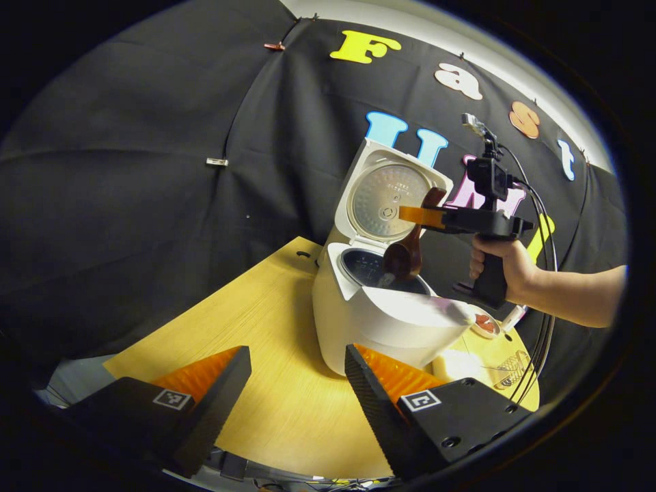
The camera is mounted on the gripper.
Prompt: camera to the wooden table at [261, 342] distance pls
I need it in centimeters. No need to be exact. Write numbers in words.
Response: thirty-three centimetres

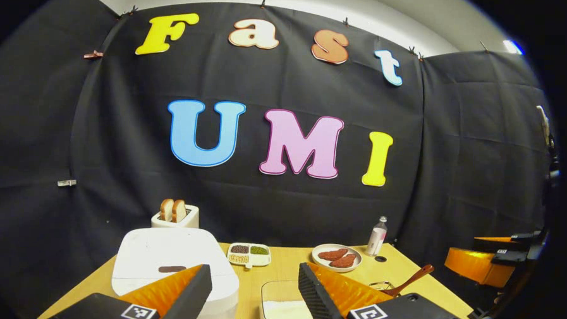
Prompt: camera to the surface at [155, 186] distance pls
I need it in centimeters. No need to be exact. Write numbers in words.
Response: seventy-four centimetres

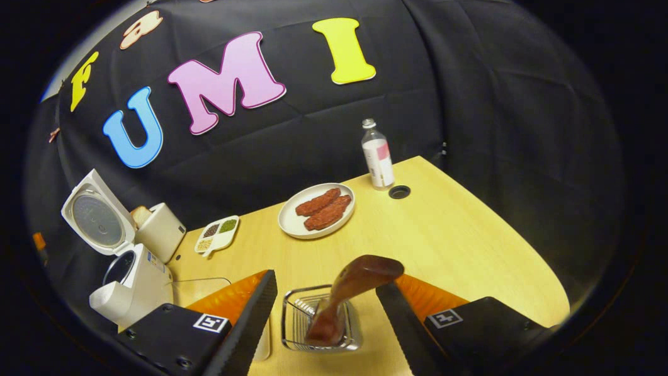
Prompt: camera to the surface at [345, 215] distance pls
I need it in centimeters. No need to be exact. Write numbers in words.
Response: forty-three centimetres

